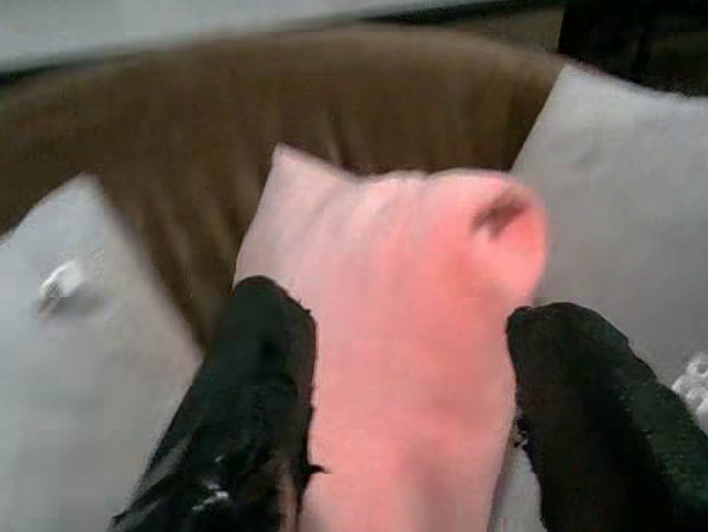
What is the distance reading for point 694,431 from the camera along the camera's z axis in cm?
6.0

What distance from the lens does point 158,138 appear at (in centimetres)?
46.0

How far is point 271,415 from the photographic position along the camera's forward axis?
64mm

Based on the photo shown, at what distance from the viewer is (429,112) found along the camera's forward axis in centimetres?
48.1

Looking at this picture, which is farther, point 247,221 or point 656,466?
point 247,221

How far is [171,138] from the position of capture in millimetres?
462

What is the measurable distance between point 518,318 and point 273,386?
2.14 inches

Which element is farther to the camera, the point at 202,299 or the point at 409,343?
the point at 202,299

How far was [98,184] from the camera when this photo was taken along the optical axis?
0.446m

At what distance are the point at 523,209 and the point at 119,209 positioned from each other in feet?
1.024

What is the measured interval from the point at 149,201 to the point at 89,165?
52 mm

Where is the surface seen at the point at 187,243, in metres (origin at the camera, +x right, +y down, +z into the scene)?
(-0.139, -0.019, 0.470)

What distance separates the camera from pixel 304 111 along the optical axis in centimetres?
48.1

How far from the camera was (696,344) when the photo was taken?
28.7 centimetres

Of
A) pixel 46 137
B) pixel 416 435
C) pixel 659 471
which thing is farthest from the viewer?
pixel 46 137

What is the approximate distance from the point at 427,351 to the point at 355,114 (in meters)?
0.254

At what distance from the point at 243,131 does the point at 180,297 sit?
0.150 metres

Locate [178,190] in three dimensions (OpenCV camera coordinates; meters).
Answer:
(-0.144, -0.062, 0.463)

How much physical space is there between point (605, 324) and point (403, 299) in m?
0.230

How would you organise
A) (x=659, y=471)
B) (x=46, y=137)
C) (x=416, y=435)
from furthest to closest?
(x=46, y=137), (x=416, y=435), (x=659, y=471)

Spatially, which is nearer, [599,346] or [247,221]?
[599,346]

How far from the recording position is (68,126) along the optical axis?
44.6 cm

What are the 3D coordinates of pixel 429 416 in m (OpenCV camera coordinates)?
(0.041, 0.081, 0.298)
